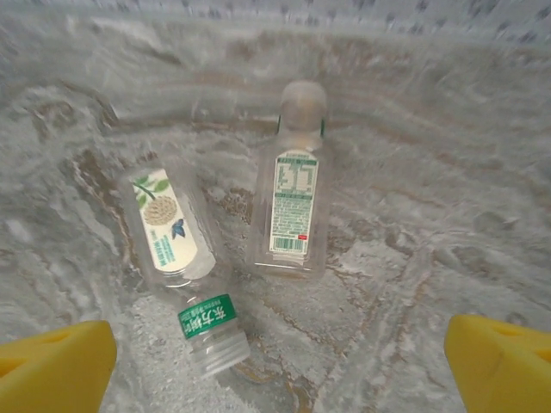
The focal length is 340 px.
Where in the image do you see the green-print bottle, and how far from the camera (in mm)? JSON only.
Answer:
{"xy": [294, 202], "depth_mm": 239}

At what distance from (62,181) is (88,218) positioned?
0.051 meters

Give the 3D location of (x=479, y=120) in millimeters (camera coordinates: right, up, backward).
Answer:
(192, 82, -315)

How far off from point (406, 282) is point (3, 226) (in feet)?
1.202

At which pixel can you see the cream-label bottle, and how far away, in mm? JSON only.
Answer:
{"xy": [172, 245], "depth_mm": 234}

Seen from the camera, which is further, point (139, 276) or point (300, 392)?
point (139, 276)

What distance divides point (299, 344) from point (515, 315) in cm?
17.1

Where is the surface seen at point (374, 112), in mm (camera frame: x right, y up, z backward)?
(95, 91, -324)

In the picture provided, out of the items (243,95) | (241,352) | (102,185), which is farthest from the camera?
(243,95)

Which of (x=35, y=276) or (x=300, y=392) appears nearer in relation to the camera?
(x=300, y=392)

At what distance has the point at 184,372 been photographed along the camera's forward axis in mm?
264

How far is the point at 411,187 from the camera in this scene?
11.75 inches

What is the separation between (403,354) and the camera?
0.258 meters

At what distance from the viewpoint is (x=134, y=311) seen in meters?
0.280

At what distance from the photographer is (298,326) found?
26.9cm

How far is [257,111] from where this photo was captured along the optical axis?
13.05 inches

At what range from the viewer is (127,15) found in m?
0.383

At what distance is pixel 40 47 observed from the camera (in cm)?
37.4
